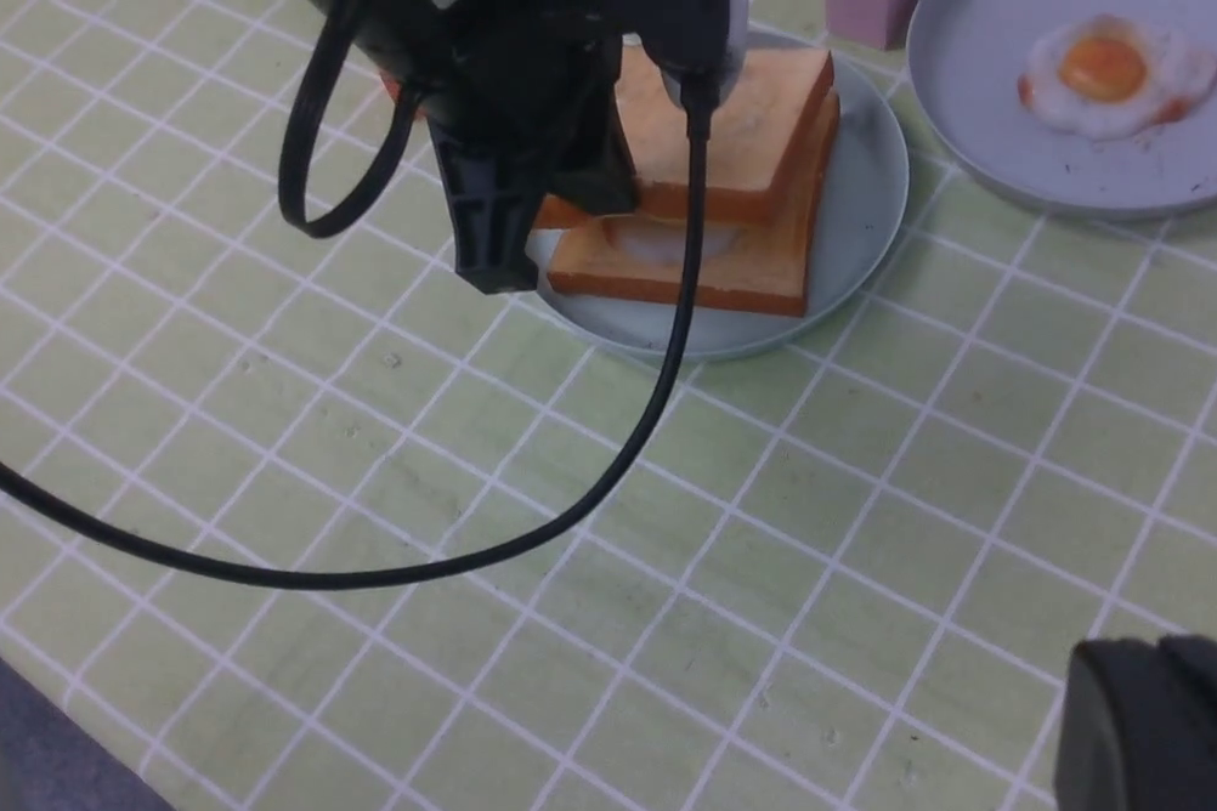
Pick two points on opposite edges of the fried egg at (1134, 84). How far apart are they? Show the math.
Physical size ≈ 8.1 cm
Opposite edges: (1028, 62), (1204, 99)
Size in pixels = √((1204 − 1028)² + (99 − 62)²) = 180 px
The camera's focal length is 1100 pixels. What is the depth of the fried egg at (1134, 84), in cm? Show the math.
Depth = focal length × physical size / size in pixels = 1100 × 8.1 / 180 = 49.5 cm
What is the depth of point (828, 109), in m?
0.507
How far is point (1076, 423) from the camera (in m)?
0.449
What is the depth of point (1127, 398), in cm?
45.1
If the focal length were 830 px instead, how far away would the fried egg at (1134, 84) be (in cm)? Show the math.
Depth = focal length × physical size / size in pixels = 830 × 8.1 / 180 = 37.4 cm
